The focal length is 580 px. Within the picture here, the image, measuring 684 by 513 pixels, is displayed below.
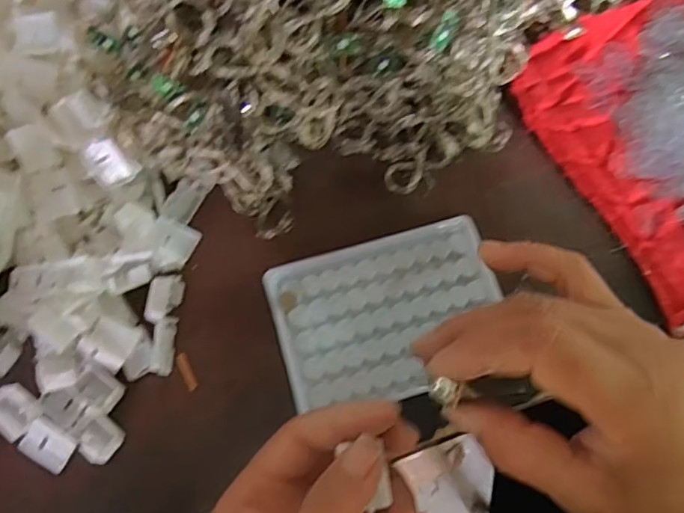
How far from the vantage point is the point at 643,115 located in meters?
0.381

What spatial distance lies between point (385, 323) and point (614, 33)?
0.265 m

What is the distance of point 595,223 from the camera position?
1.196ft

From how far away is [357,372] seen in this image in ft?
1.083

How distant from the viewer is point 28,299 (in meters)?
0.331

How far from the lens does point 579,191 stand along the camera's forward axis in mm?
370

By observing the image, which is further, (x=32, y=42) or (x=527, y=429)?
(x=32, y=42)

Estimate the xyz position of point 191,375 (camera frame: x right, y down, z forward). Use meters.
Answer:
(-0.088, 0.069, 0.339)

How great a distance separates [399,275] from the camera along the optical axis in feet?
1.144

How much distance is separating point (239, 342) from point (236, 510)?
0.406ft

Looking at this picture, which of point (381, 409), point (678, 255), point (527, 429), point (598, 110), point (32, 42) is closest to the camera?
point (527, 429)

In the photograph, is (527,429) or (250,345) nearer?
(527,429)

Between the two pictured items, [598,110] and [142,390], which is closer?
[142,390]

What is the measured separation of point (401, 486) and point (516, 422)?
0.204 ft

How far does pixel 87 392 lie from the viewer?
329mm

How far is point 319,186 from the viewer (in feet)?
1.231

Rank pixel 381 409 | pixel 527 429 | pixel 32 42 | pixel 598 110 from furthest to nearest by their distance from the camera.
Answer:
1. pixel 598 110
2. pixel 32 42
3. pixel 381 409
4. pixel 527 429

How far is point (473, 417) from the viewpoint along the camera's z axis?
216 millimetres

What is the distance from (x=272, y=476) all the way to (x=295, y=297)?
0.122 meters

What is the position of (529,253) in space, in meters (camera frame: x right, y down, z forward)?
(0.081, -0.001, 0.249)

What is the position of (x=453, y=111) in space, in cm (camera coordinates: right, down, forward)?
(6.6, -8.5, 34.0)

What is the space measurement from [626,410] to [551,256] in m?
0.080

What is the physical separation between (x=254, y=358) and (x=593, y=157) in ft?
0.820
